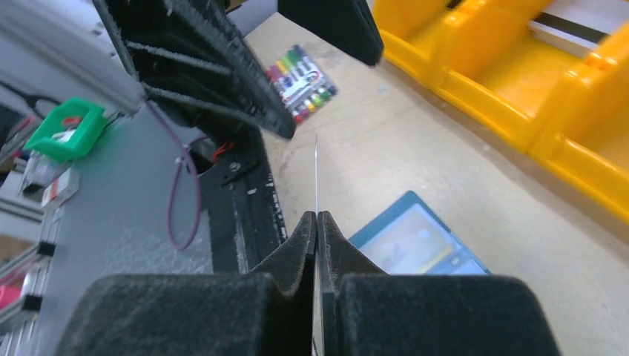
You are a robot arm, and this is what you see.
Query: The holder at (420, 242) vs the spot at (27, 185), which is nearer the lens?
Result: I'd say the holder at (420, 242).
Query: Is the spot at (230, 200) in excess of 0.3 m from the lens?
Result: yes
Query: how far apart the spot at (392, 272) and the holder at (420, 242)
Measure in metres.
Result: The distance is about 0.038 m.
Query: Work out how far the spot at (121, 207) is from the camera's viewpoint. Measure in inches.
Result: 22.9 in.
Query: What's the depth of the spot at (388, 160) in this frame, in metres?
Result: The spot at (388, 160) sits about 0.355 m away.
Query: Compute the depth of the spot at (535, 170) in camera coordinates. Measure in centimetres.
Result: Maybe 27.7 cm.
